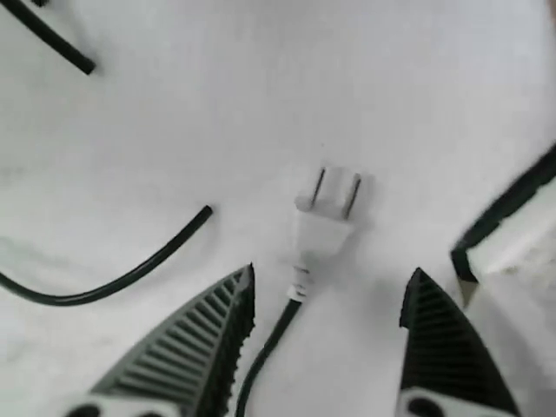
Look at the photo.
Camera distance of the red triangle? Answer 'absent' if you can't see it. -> absent
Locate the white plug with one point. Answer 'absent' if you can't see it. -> (326, 218)
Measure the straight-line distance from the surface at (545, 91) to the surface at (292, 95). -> About 7.8 centimetres
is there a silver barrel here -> No
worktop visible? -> Yes
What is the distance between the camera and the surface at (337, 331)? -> About 16.7 centimetres
